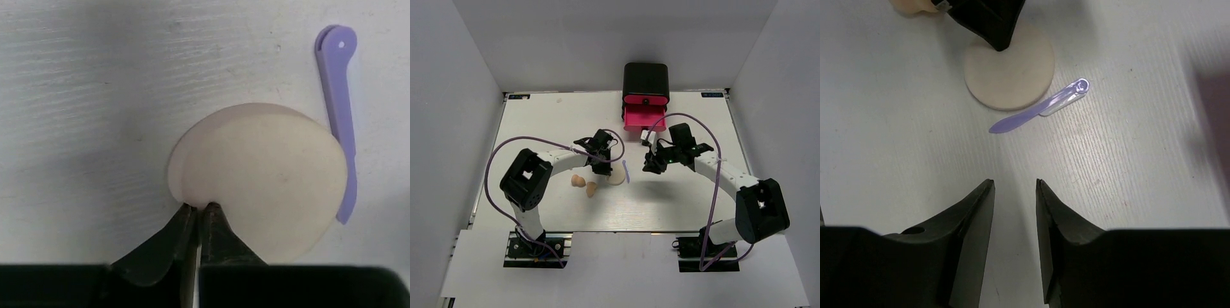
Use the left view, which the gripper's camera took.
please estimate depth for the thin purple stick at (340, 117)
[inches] Approximately 6 inches.
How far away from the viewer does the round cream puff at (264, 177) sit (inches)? Maybe 6 inches.
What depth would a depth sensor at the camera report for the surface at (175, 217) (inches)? About 5 inches from the camera.
